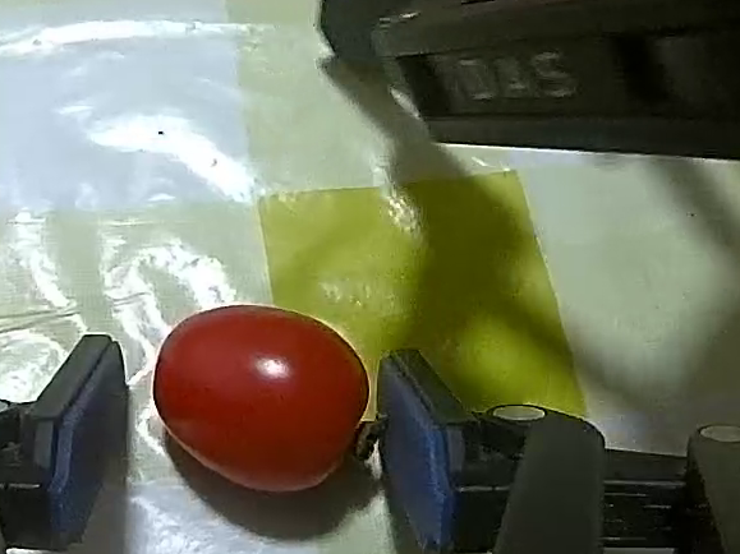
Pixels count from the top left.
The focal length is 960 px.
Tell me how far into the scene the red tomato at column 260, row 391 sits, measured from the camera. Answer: The camera is 13.4cm from the red tomato at column 260, row 391.
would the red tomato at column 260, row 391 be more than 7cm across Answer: no
